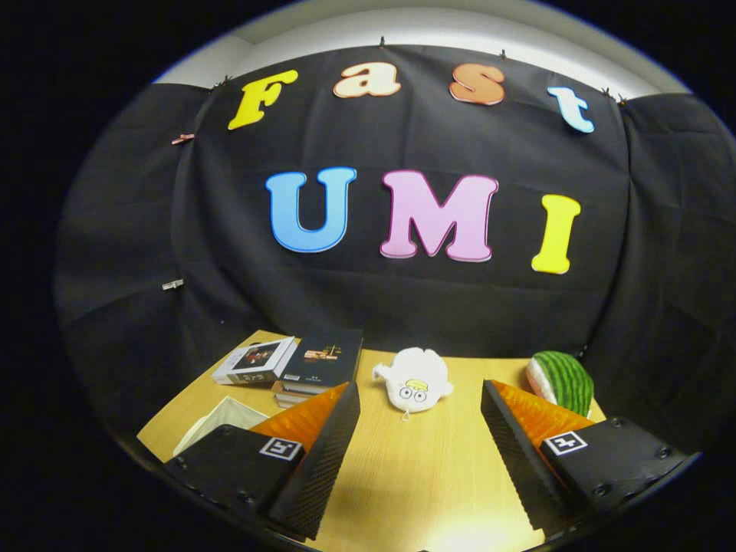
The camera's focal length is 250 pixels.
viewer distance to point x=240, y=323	1.035 m.
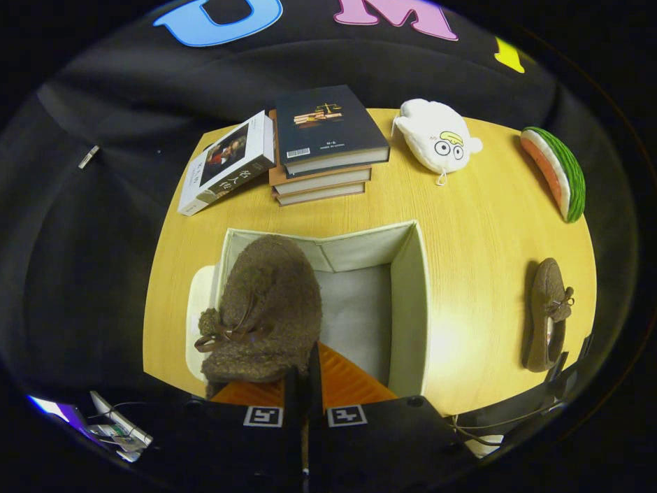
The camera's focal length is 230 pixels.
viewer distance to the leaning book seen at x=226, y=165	0.389 m.
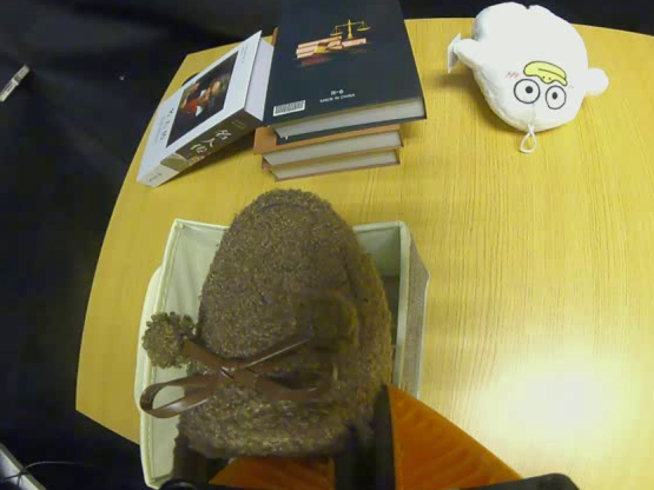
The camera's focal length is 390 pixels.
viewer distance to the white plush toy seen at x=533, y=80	0.340 m.
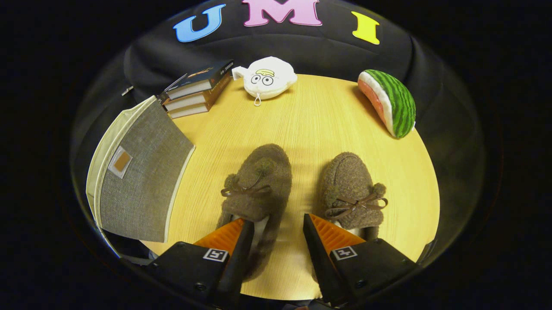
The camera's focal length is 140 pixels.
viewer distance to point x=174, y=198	0.226 m.
